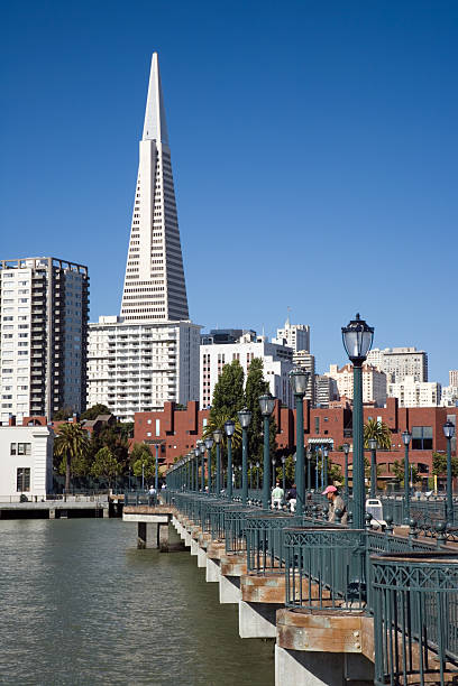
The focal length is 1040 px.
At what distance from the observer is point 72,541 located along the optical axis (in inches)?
2785

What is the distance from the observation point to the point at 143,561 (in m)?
56.8

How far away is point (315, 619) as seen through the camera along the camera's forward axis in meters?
14.0

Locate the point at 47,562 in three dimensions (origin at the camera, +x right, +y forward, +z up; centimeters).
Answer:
(-955, 5497, -1156)

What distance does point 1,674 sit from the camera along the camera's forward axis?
2466 cm

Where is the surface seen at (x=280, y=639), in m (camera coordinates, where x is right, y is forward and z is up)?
(0.70, 14.32, -4.07)

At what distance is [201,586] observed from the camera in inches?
1684

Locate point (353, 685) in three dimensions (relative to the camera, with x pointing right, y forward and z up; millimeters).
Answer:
(1736, 14609, -4800)

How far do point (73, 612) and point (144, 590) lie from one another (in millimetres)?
7169

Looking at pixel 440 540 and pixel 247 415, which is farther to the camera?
pixel 247 415

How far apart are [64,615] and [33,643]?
567 centimetres

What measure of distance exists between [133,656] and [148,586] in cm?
1709

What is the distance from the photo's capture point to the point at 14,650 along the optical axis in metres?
27.9

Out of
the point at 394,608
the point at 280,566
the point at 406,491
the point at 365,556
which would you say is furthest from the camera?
the point at 406,491

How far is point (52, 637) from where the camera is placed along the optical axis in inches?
1192

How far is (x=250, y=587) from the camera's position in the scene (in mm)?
19719

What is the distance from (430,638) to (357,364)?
5.37 metres

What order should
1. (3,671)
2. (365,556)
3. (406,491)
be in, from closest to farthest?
(365,556) < (3,671) < (406,491)

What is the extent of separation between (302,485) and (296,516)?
39.3 inches

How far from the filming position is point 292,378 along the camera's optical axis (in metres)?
24.3

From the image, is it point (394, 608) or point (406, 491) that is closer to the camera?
point (394, 608)

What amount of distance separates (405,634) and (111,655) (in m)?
16.7

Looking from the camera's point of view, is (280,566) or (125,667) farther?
(125,667)
